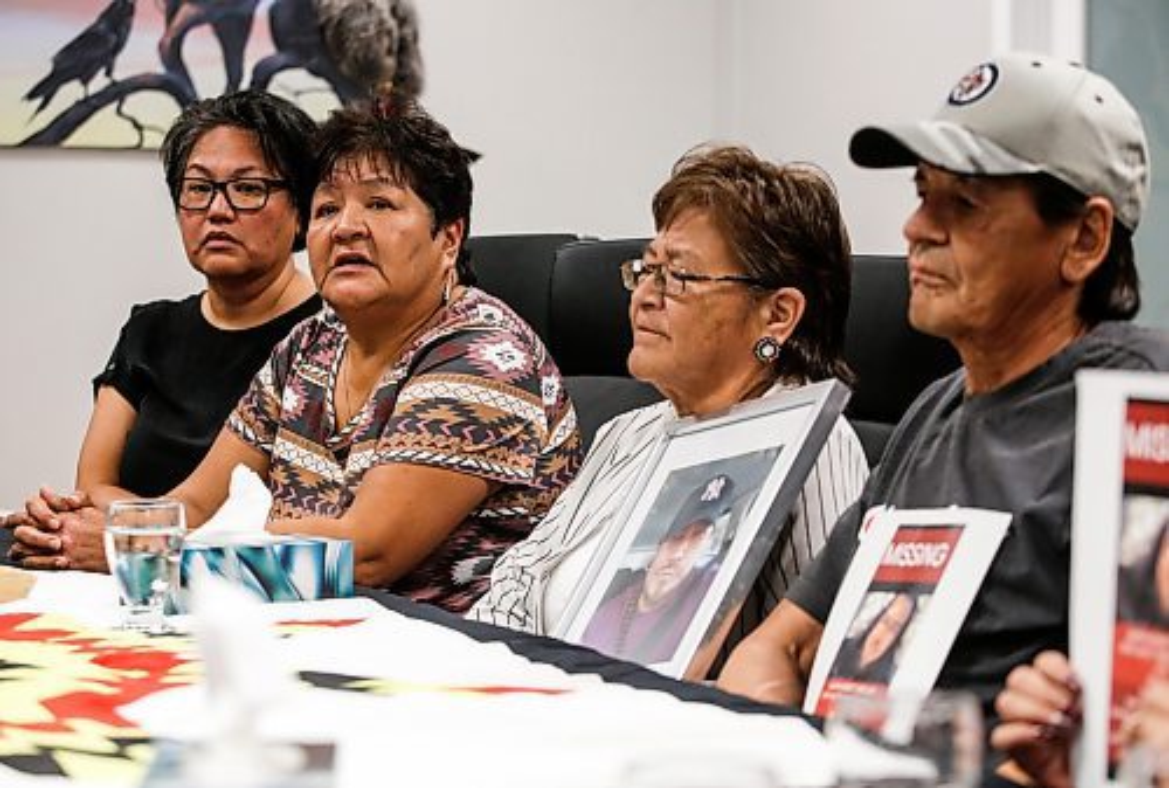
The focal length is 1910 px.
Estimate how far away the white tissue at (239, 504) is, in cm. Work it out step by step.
Edge pixels: (189, 534), (266, 534)
Actual size ≈ 8.6 cm
Size in the image = 266 - 189 = 77 px
Distance = focal length · actual size / size in the image = 1910 · 8.6 / 77 = 213.3 cm
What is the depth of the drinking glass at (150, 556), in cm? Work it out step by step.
Edge pixels: (147, 499), (138, 629)
Actual size ≈ 13.0 cm
Size in the image = √((147 - 138)² + (629 - 499)²) = 130 px
Distance = focal length · actual size / size in the image = 1910 · 13.0 / 130 = 191.0 cm
